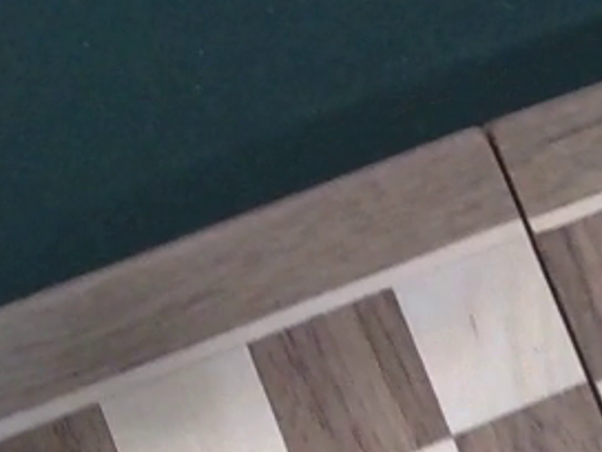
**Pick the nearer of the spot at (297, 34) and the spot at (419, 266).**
The spot at (419, 266).

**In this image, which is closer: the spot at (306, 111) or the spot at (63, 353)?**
The spot at (63, 353).

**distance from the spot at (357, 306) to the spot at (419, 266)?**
Around 1.4 centimetres.

